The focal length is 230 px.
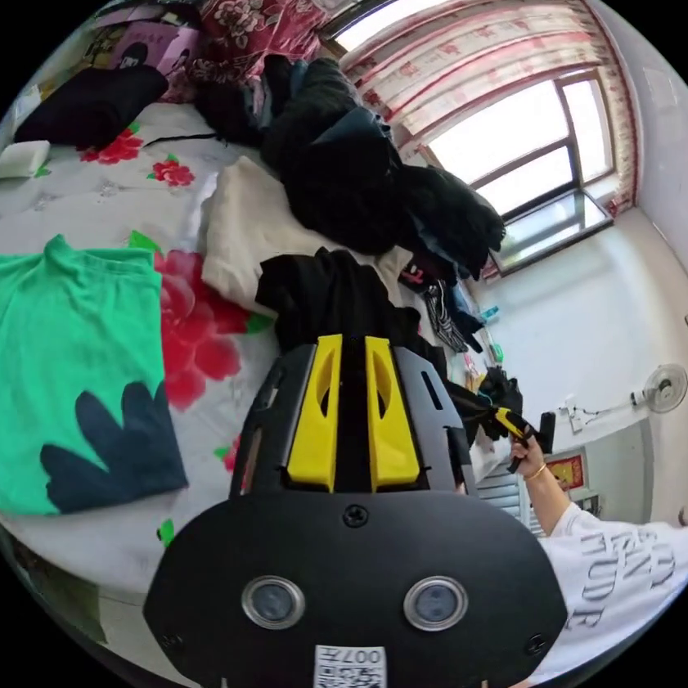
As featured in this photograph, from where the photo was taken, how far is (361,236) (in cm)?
51.6

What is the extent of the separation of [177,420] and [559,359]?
2.616 metres

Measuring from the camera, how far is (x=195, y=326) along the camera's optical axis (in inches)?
10.29

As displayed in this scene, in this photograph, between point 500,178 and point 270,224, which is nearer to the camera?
point 270,224

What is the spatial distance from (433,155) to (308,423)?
221.6cm

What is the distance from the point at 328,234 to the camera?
0.465 meters

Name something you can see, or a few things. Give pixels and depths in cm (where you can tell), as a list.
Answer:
- folded green shirt (56, 364)
- floral bedsheet (87, 191)
- black short sleeve shirt (331, 299)
- cream garment (249, 229): 32.7 cm
- window (528, 150)

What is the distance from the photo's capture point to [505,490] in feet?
4.908

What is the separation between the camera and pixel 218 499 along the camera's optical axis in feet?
0.662

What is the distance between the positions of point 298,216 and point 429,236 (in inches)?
14.28

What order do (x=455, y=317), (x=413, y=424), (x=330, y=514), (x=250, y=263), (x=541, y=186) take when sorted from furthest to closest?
(x=541, y=186), (x=455, y=317), (x=250, y=263), (x=413, y=424), (x=330, y=514)

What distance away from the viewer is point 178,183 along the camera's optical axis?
28.5 centimetres

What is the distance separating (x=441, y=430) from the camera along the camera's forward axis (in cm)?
7.2

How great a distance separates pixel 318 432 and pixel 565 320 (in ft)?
8.745

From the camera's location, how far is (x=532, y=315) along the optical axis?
73.26 inches

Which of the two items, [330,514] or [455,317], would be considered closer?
[330,514]

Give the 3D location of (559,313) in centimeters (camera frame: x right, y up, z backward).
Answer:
(213.2, 29.0, -165.0)

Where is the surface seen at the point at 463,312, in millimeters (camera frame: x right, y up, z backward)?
(489, 127, -860)
